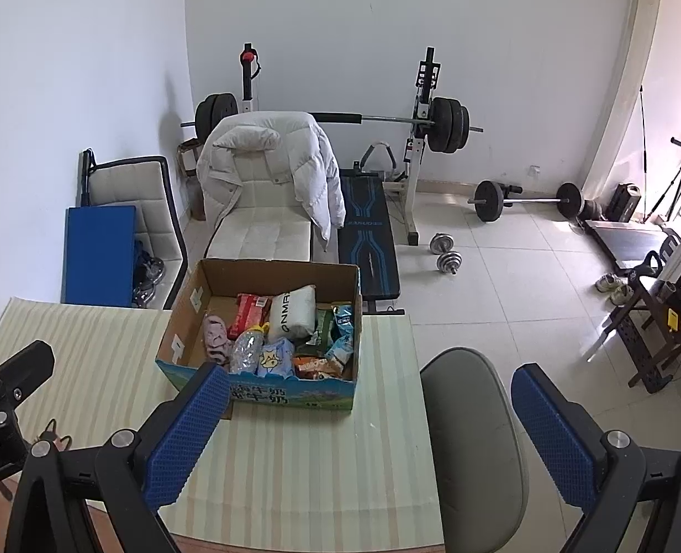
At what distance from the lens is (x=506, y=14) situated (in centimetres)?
141.0

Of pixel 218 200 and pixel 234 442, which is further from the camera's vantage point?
pixel 218 200

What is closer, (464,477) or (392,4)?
(464,477)

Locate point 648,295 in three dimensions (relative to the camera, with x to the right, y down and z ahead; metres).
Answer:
(1.495, 0.108, 1.158)

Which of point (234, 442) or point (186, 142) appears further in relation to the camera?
point (186, 142)

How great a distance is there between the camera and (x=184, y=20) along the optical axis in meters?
1.48

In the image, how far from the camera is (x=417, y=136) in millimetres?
1791

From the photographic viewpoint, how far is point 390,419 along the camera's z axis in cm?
55.5

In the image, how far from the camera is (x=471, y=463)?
1.469 ft

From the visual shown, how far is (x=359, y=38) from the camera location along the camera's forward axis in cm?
162.0

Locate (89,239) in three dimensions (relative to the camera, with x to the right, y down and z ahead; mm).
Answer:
(-925, -127, 995)

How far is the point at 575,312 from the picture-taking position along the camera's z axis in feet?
5.29

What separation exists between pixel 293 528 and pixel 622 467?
52.4cm

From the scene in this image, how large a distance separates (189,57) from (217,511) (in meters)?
2.27

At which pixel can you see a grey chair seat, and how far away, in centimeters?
(474, 451), 45.3 centimeters

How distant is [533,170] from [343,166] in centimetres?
144.1

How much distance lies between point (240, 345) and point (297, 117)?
1031mm

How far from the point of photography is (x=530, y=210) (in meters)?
2.33
